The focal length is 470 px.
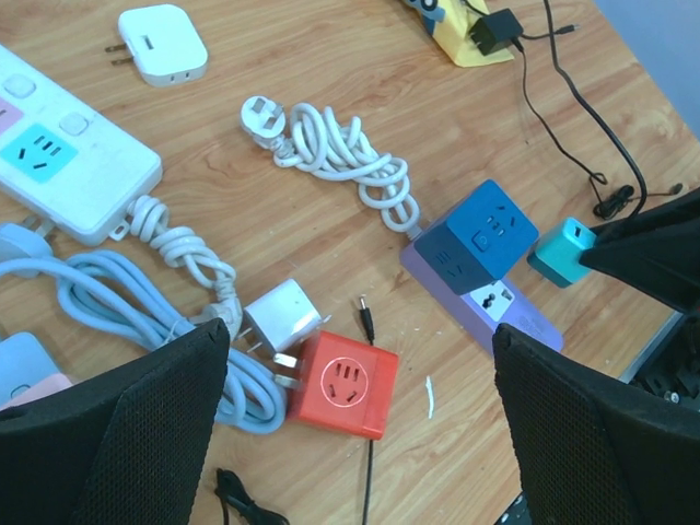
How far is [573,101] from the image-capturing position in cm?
56.4

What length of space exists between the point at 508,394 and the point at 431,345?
27.7 centimetres

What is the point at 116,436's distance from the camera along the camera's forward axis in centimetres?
8.2

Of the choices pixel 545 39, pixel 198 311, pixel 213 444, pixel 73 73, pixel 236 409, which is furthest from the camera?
pixel 545 39

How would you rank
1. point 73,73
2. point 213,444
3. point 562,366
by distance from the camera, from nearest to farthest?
point 562,366, point 213,444, point 73,73

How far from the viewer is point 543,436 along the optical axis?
10.3 cm

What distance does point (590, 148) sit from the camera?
1.797 feet

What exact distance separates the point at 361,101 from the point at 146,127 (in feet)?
0.646

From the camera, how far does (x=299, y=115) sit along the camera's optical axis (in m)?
0.394

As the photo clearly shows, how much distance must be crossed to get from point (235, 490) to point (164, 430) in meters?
0.241

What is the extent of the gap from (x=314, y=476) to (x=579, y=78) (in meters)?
0.550

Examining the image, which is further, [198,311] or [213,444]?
[198,311]

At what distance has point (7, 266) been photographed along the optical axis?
0.937 feet

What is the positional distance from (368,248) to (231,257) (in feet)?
0.380

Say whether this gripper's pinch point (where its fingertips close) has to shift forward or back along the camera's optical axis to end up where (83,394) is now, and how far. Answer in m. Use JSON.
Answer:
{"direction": "back", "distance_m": 0.062}

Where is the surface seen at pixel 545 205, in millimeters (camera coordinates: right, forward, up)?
(207, 496, 61)

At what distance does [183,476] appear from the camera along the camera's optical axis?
11.1cm

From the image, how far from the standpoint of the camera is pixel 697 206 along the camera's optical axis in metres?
0.317

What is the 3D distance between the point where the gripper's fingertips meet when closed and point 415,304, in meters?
0.266

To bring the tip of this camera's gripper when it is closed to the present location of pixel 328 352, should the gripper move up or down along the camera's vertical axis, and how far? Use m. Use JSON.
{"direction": "down", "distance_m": 0.039}

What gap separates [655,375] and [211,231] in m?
0.448

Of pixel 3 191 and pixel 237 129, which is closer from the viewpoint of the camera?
pixel 3 191

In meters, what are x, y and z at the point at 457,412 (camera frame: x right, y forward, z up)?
(0.090, 0.390, -0.125)

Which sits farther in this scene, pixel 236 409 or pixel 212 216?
pixel 212 216

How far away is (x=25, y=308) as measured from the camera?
31.3 centimetres

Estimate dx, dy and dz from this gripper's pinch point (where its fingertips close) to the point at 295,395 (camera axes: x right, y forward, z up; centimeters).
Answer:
(-3.8, 16.4, -6.8)

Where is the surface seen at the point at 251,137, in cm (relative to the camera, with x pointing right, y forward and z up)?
(-8.4, 40.6, 10.7)
